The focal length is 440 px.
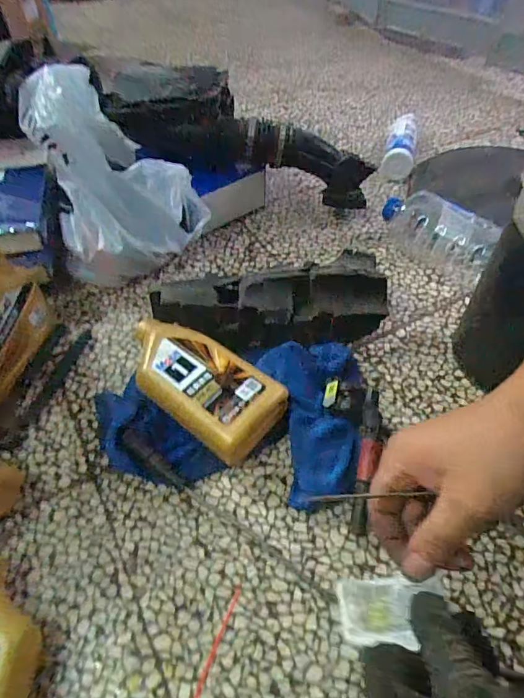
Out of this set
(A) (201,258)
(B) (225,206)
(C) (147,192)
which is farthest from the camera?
(B) (225,206)

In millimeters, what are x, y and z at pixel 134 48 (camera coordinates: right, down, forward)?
(-446, -1049, 1552)

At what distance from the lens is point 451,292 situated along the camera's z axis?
28.55 inches

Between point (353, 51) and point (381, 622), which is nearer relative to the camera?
point (381, 622)

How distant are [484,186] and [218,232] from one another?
529mm

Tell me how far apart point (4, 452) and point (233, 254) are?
464 mm

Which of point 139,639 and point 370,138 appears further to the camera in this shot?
point 370,138

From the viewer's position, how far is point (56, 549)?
0.476 metres

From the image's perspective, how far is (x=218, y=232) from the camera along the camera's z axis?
0.810 m

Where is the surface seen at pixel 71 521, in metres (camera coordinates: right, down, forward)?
(-0.211, 0.192, 0.493)

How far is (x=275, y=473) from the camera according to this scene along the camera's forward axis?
1.739ft

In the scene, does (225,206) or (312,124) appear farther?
(312,124)

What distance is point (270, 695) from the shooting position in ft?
1.311

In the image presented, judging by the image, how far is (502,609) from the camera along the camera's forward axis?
17.36 inches

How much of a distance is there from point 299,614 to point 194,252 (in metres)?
0.577

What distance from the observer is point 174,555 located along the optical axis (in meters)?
0.474

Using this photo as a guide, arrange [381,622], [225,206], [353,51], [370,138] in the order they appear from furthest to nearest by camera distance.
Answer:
[353,51]
[370,138]
[225,206]
[381,622]

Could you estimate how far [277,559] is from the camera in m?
0.469

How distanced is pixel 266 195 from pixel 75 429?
579mm

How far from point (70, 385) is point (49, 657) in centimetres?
31.3

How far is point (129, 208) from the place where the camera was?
657 millimetres

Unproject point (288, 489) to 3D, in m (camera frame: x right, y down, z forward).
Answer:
(0.031, 0.164, 0.519)

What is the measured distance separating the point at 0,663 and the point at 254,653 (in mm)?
217
